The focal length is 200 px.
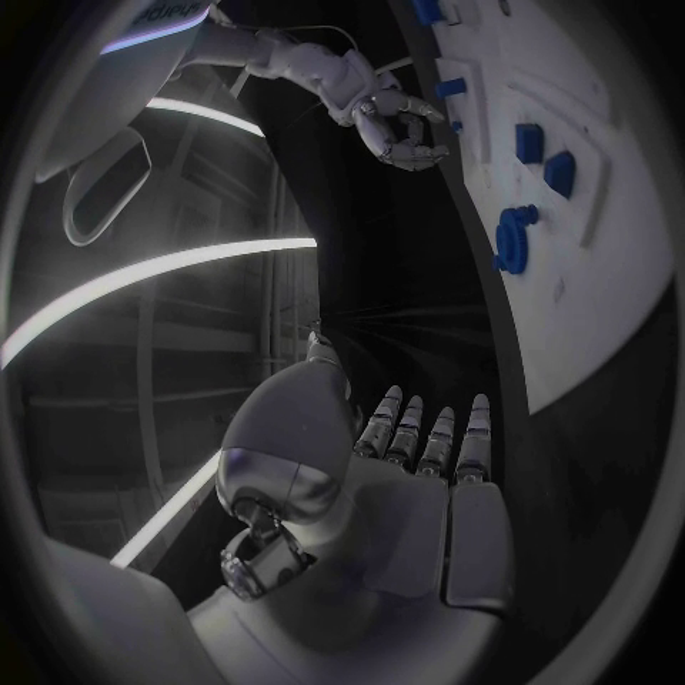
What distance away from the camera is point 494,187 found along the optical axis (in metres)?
0.17

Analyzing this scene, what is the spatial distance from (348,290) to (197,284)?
67.46 inches

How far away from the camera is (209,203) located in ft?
6.13

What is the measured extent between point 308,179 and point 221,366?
1.81 metres

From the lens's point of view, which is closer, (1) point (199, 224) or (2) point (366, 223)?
(2) point (366, 223)

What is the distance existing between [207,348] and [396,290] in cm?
187.0

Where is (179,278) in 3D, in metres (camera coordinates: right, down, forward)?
(-1.766, -0.556, 1.567)

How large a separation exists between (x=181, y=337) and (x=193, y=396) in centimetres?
51.6

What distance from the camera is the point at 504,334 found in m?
0.23

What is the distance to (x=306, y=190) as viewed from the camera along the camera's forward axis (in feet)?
4.20

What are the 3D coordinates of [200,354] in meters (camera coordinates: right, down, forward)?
(-1.569, 0.091, 1.757)

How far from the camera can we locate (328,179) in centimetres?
115.7

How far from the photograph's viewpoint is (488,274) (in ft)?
0.92

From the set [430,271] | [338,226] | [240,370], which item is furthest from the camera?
[240,370]

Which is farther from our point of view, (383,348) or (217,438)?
(217,438)

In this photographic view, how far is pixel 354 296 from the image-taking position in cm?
137.3

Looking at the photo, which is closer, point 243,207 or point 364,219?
point 364,219

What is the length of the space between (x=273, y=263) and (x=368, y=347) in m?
1.68

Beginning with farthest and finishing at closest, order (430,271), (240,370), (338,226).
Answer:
(240,370), (338,226), (430,271)

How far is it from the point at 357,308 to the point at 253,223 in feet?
7.02

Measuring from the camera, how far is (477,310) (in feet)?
2.66

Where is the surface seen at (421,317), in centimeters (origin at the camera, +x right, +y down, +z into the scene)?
(42.8, -11.9, 102.1)

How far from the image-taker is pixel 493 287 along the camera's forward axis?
0.27m
